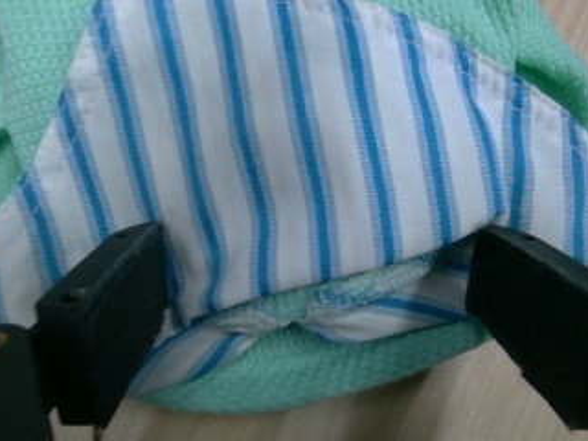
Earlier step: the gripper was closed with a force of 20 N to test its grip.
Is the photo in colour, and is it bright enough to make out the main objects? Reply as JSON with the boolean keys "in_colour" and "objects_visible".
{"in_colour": true, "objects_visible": true}

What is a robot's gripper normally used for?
It is normally used for grasping, holding and moving objects.

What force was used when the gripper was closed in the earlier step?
The gripper was closed with a force of 20 N.

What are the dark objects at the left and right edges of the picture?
Black gripper fingers

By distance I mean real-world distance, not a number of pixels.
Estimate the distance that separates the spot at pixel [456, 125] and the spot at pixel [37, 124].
Roughly 3.8 inches

